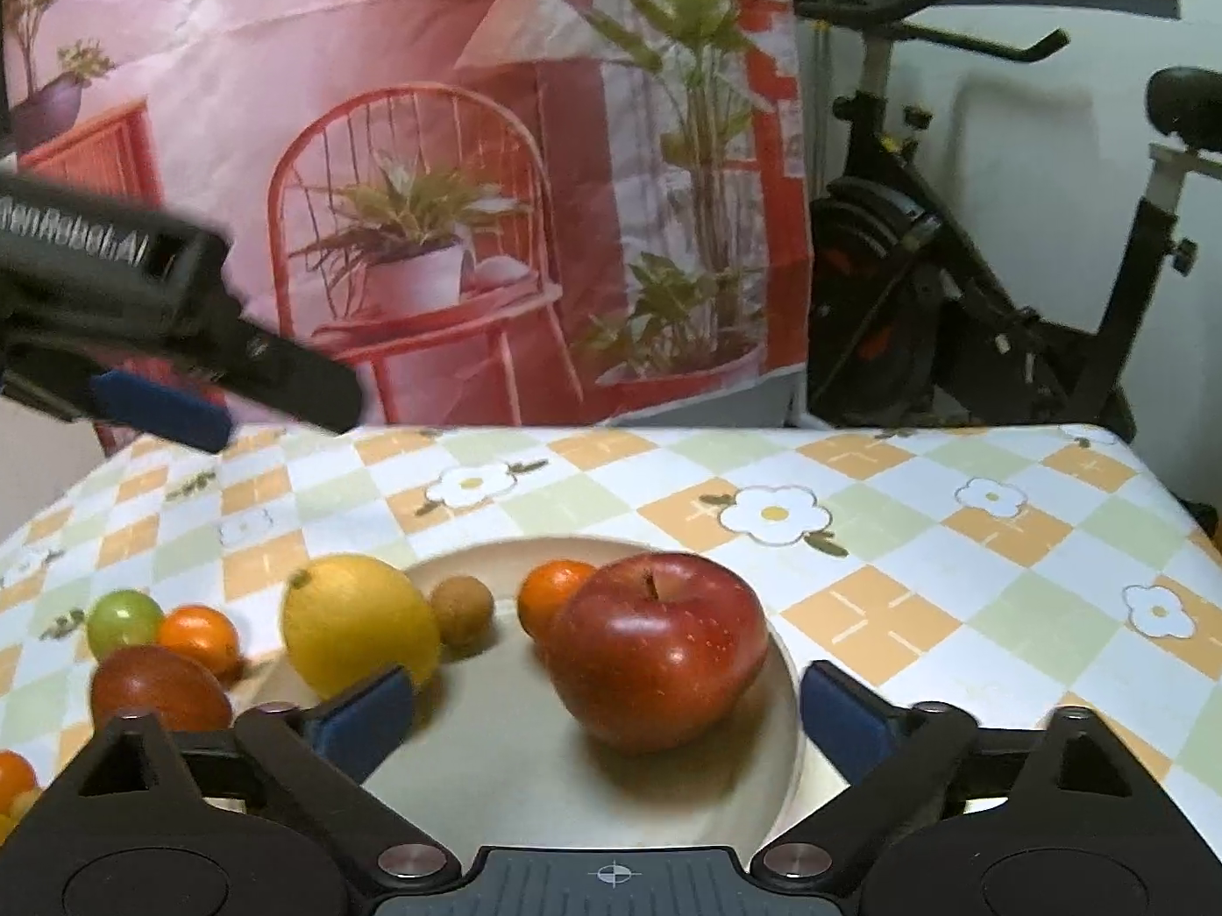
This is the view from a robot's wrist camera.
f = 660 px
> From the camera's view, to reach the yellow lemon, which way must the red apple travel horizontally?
left
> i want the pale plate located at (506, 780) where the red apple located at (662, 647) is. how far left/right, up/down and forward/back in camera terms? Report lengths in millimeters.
48 millimetres to the right, 52 millimetres up and 28 millimetres back
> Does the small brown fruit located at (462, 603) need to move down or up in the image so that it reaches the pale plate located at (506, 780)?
down
